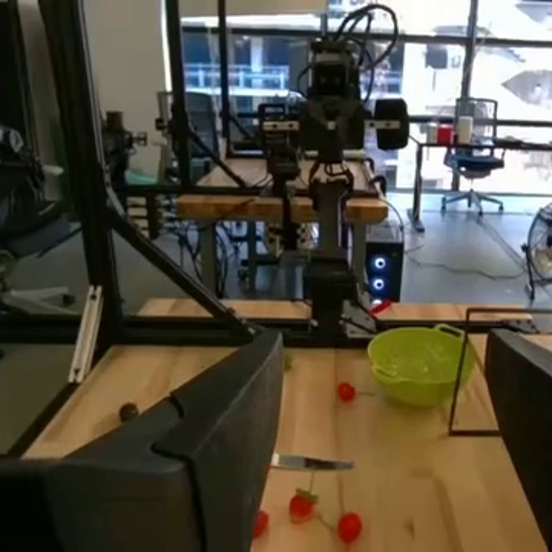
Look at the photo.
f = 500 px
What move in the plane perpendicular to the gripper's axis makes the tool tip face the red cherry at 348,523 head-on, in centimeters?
1.1 to the left; 34.6 down
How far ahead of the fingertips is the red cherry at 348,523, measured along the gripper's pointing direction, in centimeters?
27.6
